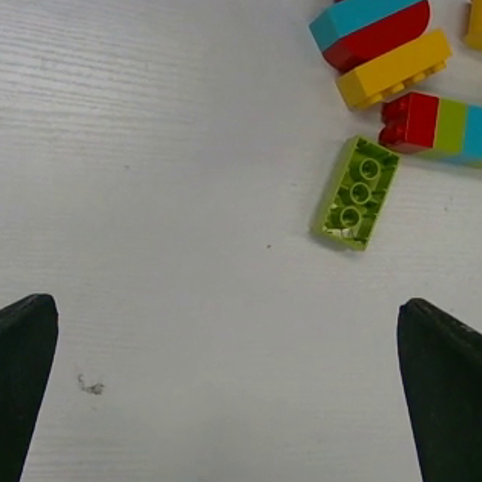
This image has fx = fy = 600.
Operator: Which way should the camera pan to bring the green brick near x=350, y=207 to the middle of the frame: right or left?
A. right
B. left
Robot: A
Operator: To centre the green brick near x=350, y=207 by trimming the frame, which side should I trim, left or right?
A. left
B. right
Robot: A
